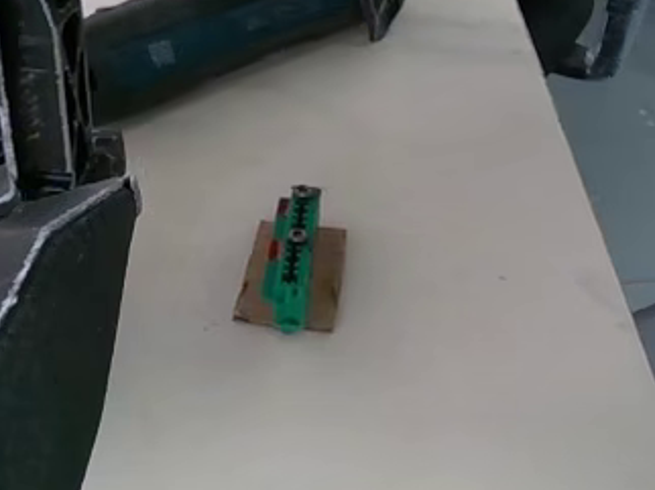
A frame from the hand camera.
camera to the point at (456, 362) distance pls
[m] 0.220
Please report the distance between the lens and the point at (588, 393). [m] 0.214
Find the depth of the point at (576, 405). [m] 0.211
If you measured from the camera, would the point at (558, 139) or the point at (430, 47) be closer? point at (558, 139)
